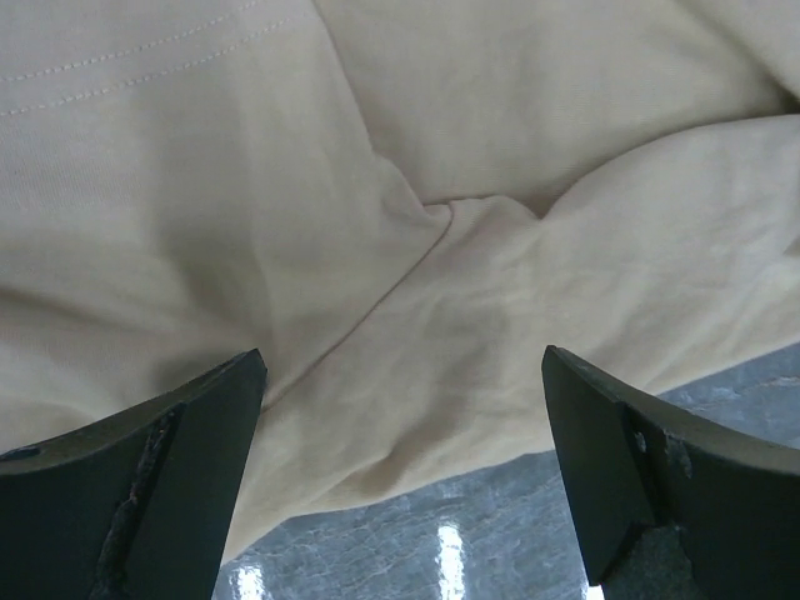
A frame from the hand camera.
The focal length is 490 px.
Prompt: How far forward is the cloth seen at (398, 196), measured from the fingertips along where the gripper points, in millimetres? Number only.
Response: 51

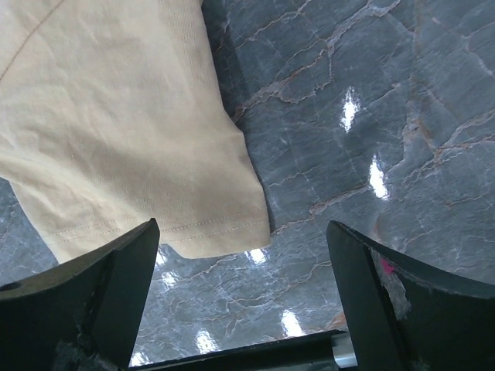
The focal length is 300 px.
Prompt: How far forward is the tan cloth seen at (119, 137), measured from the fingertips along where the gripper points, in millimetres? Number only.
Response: 64

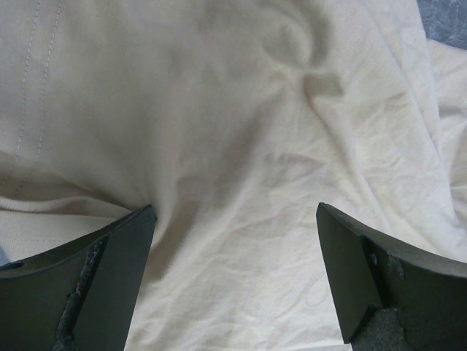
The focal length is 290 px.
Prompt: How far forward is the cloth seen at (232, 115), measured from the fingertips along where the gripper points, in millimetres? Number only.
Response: 48

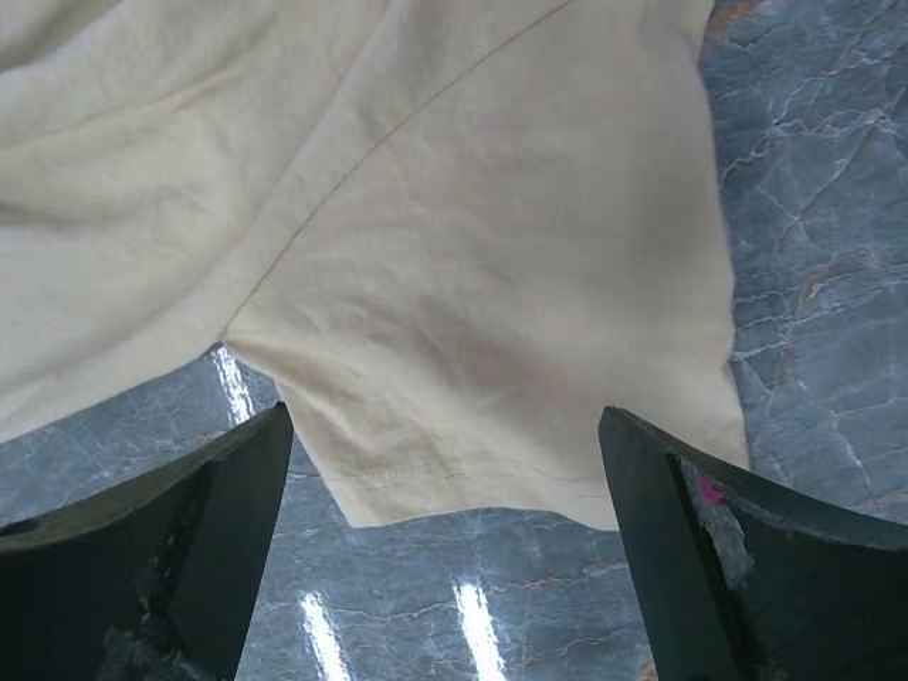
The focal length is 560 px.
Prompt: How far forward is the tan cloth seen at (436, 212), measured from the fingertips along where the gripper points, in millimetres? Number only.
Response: 84

